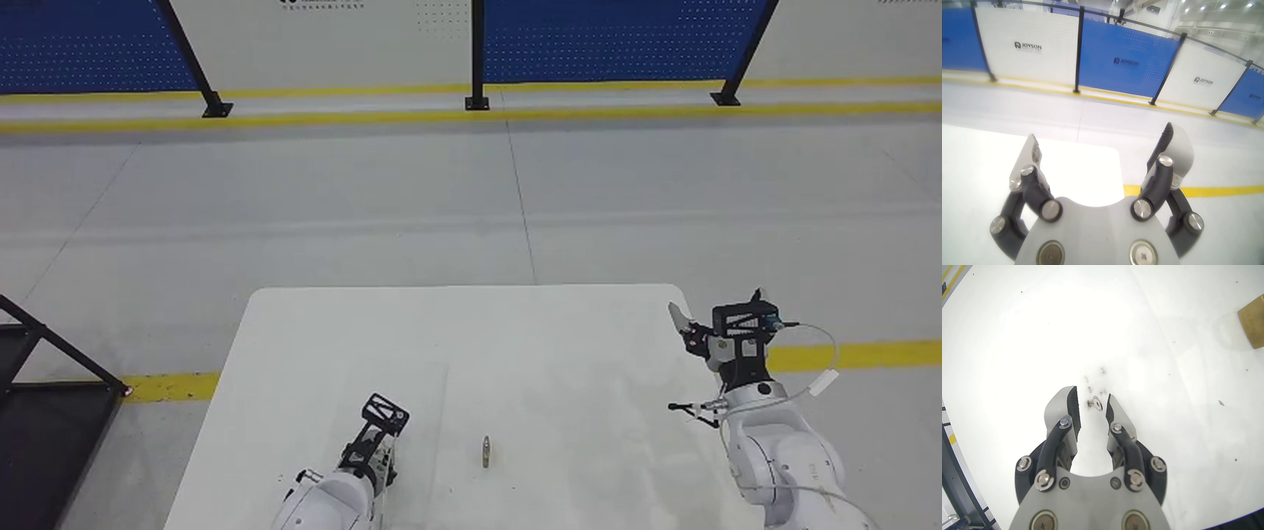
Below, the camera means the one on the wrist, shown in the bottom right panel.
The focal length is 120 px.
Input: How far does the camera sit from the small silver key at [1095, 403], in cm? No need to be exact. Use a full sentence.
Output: The distance between the lens and the small silver key at [1095, 403] is 16cm.
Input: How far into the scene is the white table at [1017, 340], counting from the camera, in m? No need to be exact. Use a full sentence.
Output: In camera coordinates, the white table at [1017, 340] has a depth of 0.19m.
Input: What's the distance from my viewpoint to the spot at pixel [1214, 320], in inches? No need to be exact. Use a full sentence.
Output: The spot at pixel [1214, 320] sits 5in from the camera.
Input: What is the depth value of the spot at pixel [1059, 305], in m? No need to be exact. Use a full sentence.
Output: The spot at pixel [1059, 305] is at a depth of 0.16m.
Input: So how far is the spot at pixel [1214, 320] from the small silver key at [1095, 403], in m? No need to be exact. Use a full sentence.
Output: The vector from the spot at pixel [1214, 320] to the small silver key at [1095, 403] has a length of 0.17m.
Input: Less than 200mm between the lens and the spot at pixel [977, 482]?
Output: nope
